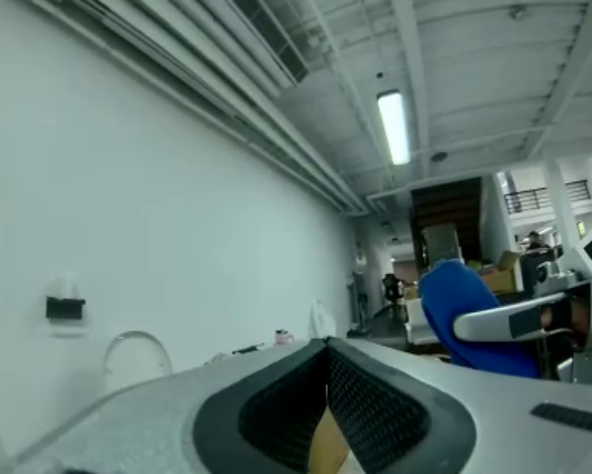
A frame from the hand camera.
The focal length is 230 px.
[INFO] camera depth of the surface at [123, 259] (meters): 1.12
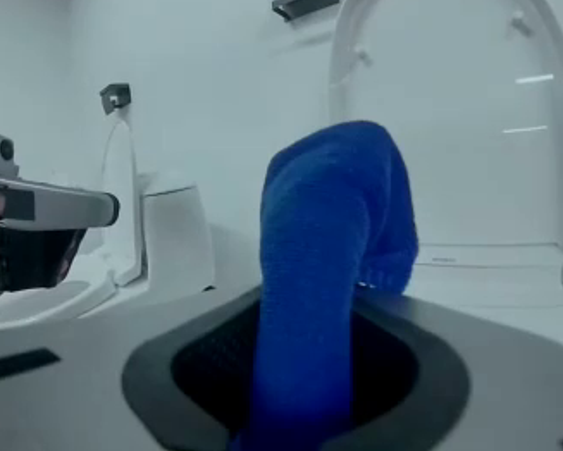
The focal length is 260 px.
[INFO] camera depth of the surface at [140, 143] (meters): 1.18
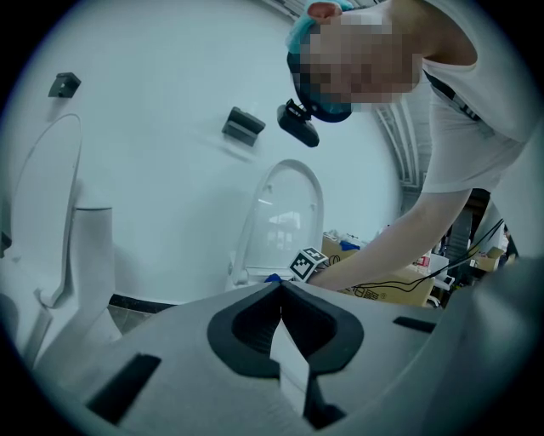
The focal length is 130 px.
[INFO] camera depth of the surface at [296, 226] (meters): 0.57
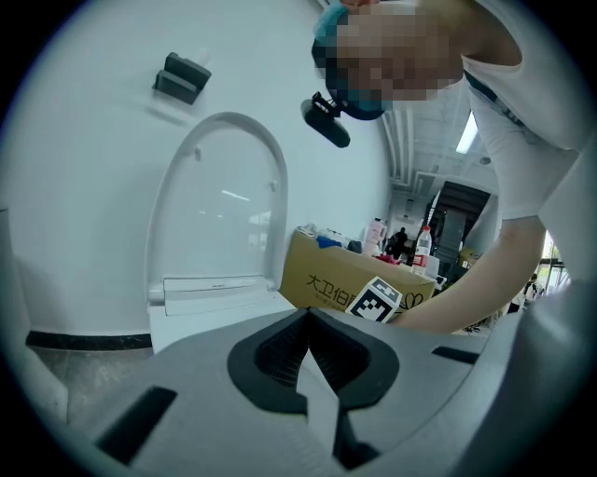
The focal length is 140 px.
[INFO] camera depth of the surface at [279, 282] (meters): 0.48
